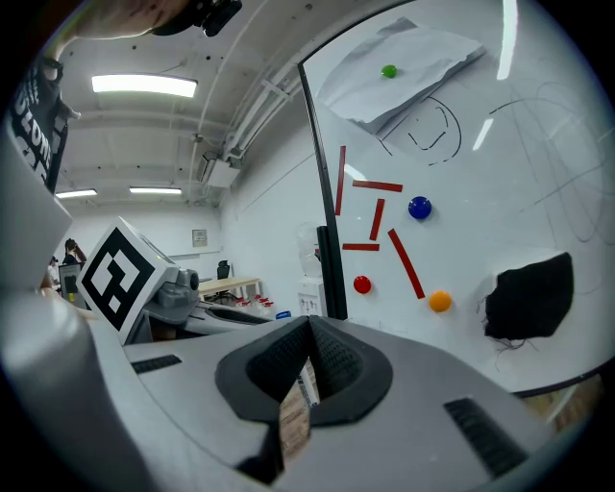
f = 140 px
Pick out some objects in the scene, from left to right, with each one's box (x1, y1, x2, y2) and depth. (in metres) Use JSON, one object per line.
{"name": "wooden table", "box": [199, 277, 260, 296], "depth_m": 2.212}
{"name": "black office chair", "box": [205, 260, 237, 304], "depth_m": 3.435}
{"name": "red magnetic strip", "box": [353, 180, 403, 192], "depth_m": 0.184}
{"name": "red round magnet", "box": [354, 276, 371, 294], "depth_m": 0.219}
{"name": "red magnetic strip", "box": [369, 199, 385, 240], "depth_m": 0.199}
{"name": "red magnetic strip", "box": [388, 229, 425, 299], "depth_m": 0.190}
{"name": "blue round magnet", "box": [408, 196, 432, 220], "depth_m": 0.154}

